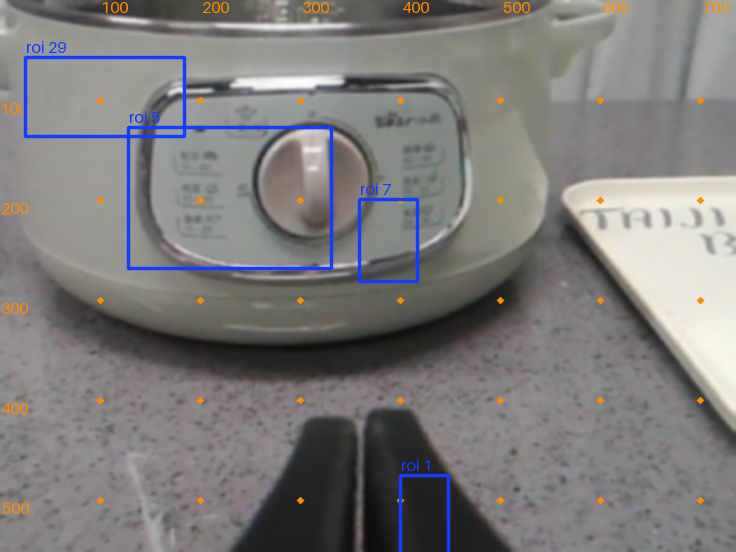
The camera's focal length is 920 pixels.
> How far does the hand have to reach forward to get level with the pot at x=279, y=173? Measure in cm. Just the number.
19.6
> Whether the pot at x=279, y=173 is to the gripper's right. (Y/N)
N.
